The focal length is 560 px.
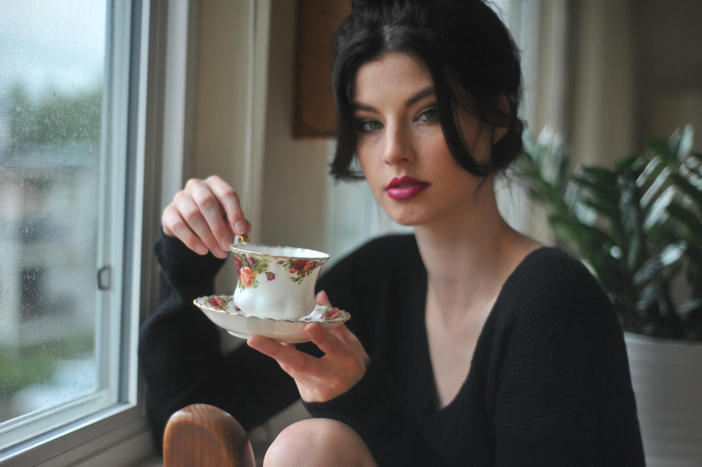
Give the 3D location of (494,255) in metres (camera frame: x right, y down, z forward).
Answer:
(0.25, 0.04, 0.96)

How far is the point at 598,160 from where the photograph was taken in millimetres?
2961

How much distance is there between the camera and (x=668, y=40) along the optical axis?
3277 millimetres

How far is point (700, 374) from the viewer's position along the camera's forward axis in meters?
1.20

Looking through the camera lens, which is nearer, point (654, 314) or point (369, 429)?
point (369, 429)

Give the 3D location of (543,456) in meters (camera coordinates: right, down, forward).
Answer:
(0.24, 0.28, 0.70)

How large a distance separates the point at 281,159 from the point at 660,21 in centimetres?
311

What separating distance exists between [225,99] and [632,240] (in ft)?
3.32

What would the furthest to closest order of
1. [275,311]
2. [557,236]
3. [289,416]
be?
[557,236]
[289,416]
[275,311]

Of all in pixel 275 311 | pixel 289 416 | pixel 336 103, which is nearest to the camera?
pixel 275 311

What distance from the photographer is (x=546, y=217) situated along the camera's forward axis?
8.21 feet

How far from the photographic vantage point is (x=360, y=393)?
663 mm

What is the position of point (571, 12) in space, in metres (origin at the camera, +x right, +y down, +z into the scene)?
(1.13, -1.13, 2.85)

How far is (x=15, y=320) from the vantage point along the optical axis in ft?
2.18

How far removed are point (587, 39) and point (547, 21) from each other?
0.29 meters

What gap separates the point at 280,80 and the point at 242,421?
644 millimetres

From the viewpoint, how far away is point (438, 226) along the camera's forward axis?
0.96 metres

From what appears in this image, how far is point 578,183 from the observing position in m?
1.30

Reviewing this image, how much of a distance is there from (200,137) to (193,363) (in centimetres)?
37

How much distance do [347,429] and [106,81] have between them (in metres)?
0.60

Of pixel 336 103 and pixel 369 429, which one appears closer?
pixel 369 429

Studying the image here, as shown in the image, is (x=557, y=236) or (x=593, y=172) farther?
(x=557, y=236)

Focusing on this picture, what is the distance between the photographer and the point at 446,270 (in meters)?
1.01
